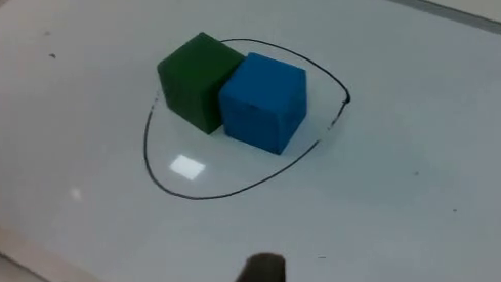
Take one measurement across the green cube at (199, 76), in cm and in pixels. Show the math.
Real span ≈ 6.7 cm
Edges: (177, 114), (220, 42)
Span in the image = √((220 − 177)² + (114 − 42)²) = 84 px
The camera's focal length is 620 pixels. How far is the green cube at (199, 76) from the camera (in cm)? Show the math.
Distance from the camera = focal length × real span ÷ span in the image = 620 × 6.7 ÷ 84 = 49.5 cm
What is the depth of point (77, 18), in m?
0.592
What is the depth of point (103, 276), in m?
0.416
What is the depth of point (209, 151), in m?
0.488
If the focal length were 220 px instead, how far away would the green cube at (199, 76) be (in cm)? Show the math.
Distance from the camera = focal length × real span ÷ span in the image = 220 × 6.7 ÷ 84 = 17.5 cm
